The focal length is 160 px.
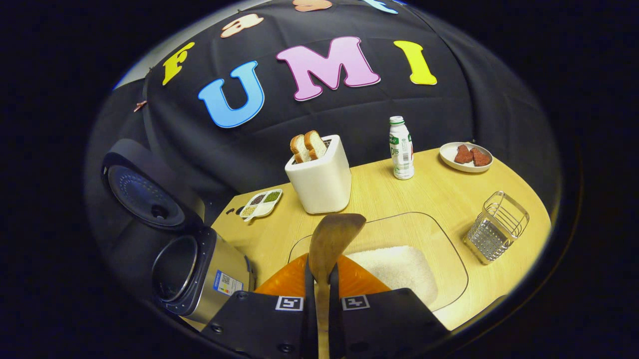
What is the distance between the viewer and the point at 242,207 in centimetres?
59.9

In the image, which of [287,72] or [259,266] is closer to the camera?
[259,266]

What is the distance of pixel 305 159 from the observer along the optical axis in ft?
1.281

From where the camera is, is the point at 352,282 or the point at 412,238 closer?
the point at 352,282

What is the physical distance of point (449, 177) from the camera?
38.0cm

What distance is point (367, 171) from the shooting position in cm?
58.3

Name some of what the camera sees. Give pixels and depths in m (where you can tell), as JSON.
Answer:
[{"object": "bottle", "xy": [401, 148], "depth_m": 0.396}, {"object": "tabletop", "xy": [429, 194], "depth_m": 0.362}, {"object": "wire chopstick holder", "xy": [496, 227]}, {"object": "clear tray", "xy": [452, 259]}, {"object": "white toaster", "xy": [319, 179], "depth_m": 0.369}, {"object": "plate", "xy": [450, 155], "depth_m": 0.453}]

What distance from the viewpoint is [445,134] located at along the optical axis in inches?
24.40

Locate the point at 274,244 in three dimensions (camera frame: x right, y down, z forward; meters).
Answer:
(-0.116, 0.171, 0.373)

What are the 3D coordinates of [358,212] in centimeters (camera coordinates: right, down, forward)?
(9.8, 8.2, 40.6)

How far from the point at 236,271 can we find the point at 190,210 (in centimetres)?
14.0

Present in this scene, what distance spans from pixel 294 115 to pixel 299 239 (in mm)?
529

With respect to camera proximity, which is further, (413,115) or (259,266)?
(413,115)

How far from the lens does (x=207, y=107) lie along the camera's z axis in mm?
522

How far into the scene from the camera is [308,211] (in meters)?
0.446

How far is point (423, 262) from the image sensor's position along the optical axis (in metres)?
0.198

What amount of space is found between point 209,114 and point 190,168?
0.329 meters

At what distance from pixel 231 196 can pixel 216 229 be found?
0.961 feet
